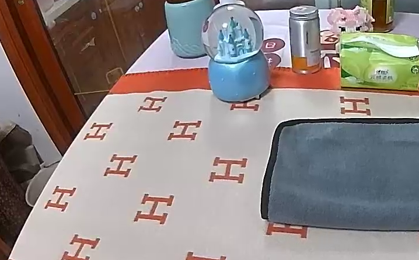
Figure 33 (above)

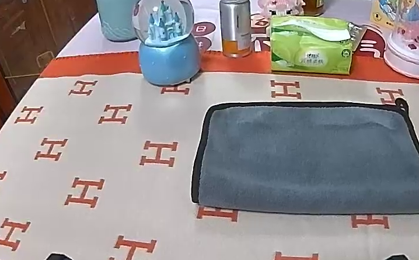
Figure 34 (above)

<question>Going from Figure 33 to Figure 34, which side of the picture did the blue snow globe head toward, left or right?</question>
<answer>left</answer>
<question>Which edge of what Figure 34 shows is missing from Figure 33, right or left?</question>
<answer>right</answer>
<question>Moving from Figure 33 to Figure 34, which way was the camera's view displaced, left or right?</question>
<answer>right</answer>
